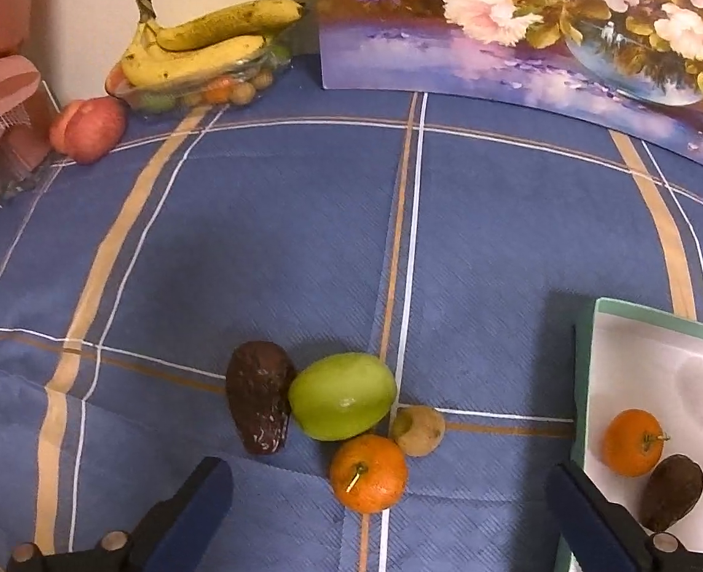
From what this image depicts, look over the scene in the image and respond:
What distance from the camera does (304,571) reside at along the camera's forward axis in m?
0.14

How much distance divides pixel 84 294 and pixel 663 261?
44.2 cm

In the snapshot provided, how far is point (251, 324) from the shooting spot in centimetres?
21.6

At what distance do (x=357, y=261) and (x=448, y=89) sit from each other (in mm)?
219

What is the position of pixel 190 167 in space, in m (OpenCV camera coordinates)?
(-0.141, -0.107, 0.299)

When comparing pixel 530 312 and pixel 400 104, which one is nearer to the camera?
pixel 530 312

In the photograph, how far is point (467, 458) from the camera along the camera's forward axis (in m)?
0.17

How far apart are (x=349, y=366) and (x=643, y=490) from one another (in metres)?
0.18

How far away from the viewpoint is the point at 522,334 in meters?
0.20

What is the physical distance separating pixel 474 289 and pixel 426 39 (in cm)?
24.5

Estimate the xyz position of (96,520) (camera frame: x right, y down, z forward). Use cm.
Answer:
(-16.4, 13.3, 16.0)

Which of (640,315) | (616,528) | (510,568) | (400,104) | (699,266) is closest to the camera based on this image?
(616,528)

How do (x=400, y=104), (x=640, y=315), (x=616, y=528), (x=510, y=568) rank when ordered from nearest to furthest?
(x=616, y=528) < (x=510, y=568) < (x=640, y=315) < (x=400, y=104)

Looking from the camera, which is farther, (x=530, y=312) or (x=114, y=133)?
(x=114, y=133)

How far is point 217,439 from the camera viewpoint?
0.600 ft

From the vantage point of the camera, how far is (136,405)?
0.20 meters

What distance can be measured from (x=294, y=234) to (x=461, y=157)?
5.48 inches

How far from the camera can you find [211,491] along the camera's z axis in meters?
0.09

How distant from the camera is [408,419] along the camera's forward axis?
0.541ft

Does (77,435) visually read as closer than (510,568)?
No

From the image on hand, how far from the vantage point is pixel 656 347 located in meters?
0.18

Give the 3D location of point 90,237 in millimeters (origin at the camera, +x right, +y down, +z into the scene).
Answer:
(-232, -53, 276)

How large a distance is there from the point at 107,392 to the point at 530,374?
0.851 ft
